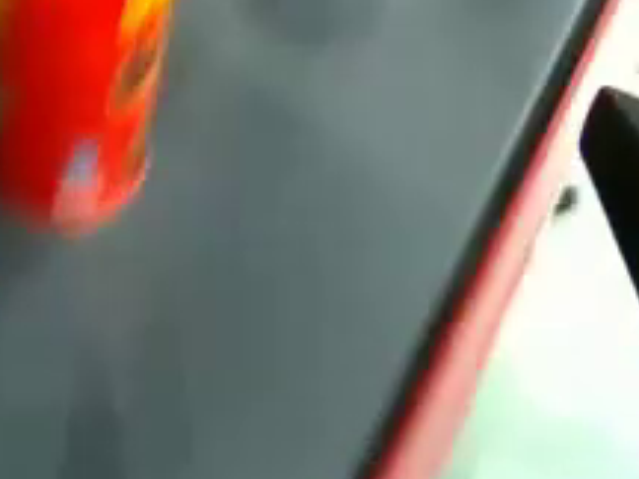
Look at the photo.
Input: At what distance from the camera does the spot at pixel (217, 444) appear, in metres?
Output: 0.336 metres or so.
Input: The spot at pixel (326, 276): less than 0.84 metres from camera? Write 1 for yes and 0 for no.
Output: 1
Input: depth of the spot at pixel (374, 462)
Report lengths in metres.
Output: 0.351 metres, roughly.
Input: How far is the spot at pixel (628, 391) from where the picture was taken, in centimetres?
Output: Looks like 153.2 centimetres.
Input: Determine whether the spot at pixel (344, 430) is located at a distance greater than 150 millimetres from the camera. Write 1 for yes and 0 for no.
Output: 1
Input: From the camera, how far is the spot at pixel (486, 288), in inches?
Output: 15.9 inches.
